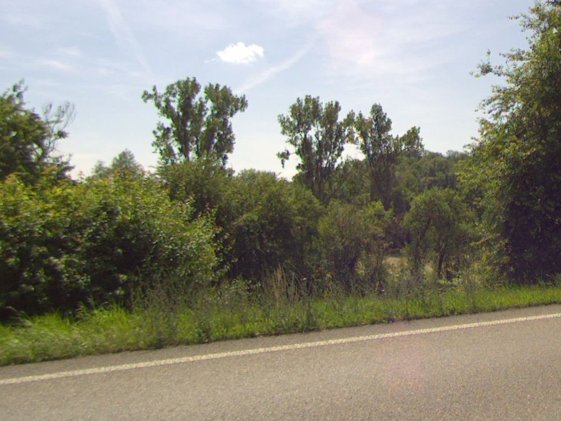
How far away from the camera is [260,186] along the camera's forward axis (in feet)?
101

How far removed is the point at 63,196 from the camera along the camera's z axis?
319 inches

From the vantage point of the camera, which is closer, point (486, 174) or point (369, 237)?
point (486, 174)

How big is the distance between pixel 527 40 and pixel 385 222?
20.0 metres

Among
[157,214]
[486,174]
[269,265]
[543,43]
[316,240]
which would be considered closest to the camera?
[157,214]

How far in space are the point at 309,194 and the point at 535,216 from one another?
2256 cm

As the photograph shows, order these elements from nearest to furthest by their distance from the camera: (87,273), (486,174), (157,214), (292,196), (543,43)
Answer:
1. (87,273)
2. (157,214)
3. (486,174)
4. (543,43)
5. (292,196)

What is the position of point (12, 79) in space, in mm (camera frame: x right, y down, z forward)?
(-10655, -5139, 27207)

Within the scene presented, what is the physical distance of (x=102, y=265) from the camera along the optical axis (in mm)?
7879

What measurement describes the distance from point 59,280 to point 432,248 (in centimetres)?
2868

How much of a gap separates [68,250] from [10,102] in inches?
783

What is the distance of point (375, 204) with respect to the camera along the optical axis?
109 feet

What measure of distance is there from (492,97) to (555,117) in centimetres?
135

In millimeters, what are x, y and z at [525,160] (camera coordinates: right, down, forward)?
(4364, -838, 10339)

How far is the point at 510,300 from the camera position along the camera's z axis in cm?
731

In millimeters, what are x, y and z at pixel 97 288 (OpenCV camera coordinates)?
(-2104, 876, 7875)

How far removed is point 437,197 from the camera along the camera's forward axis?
3244 centimetres

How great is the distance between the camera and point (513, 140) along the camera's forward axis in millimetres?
10519

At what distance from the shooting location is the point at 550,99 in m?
11.1

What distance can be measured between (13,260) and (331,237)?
25.5 meters

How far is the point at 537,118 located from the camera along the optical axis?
1100 cm

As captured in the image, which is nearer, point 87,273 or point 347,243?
point 87,273

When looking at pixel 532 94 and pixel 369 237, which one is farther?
pixel 369 237
